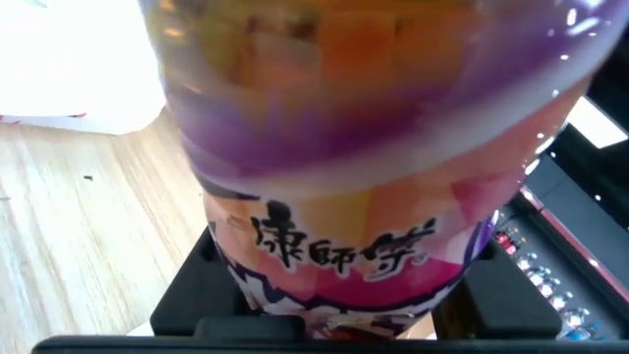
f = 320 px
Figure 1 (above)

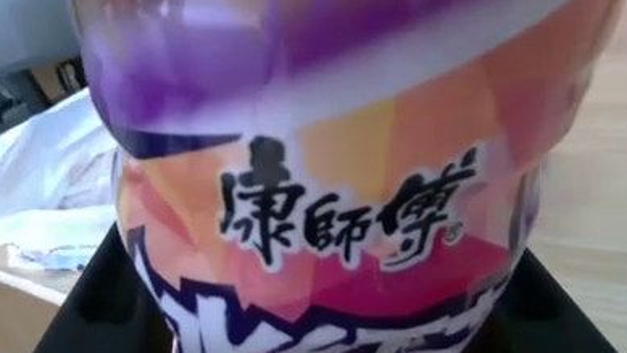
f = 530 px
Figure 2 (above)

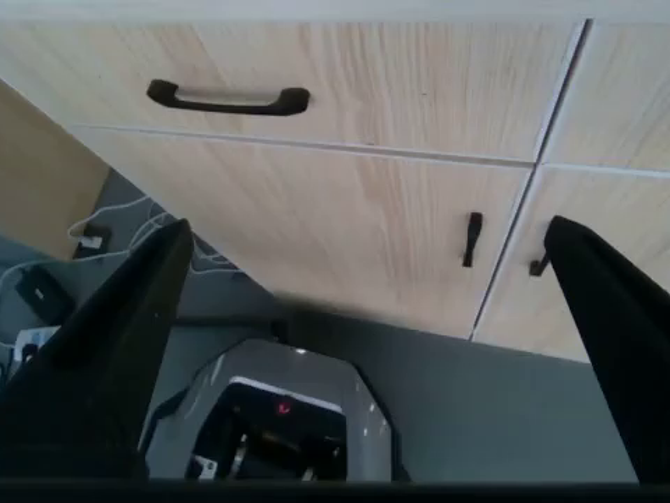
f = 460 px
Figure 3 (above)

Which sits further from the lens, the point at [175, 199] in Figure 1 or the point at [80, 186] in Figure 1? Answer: The point at [175, 199] in Figure 1
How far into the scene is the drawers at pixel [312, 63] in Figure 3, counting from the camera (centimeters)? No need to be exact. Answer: 28 centimeters
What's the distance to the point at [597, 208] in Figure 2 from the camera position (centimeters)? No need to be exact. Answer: 31 centimeters
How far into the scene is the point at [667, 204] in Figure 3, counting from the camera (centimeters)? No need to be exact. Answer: 37 centimeters
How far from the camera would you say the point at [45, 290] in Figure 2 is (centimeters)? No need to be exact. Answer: 43 centimeters
